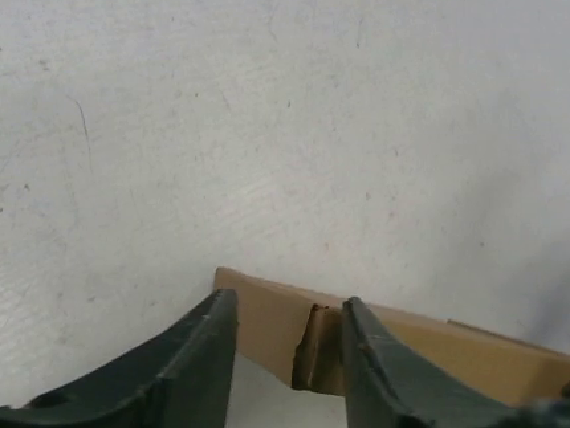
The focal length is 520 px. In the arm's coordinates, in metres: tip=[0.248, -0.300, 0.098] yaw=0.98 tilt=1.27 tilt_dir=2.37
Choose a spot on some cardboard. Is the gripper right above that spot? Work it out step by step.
Cardboard: pixel (288, 333)
Where the gripper would land: (193, 341)
Gap right in the image ~ 0.004 m
Gap up in the image ~ -0.007 m
Image right, in the arm's axes = (cos(yaw), sin(yaw)) = (cos(0.98), sin(0.98)) = (0.557, 0.830)
Image up, in the arm's axes = (-sin(yaw), cos(yaw)) = (-0.830, 0.557)
Move = gap right * image right + gap up * image up = 0.004 * (0.557, 0.830) + (-0.007) * (-0.830, 0.557) = (0.008, -0.001) m
New position = tip + move = (0.248, -0.300) + (0.008, -0.001) = (0.256, -0.301) m
Distance to move = sqrt(0.008**2 + (-0.001)**2) = 0.008 m
Lined up (within 0.02 m)? 0.008 < 0.02, so yes
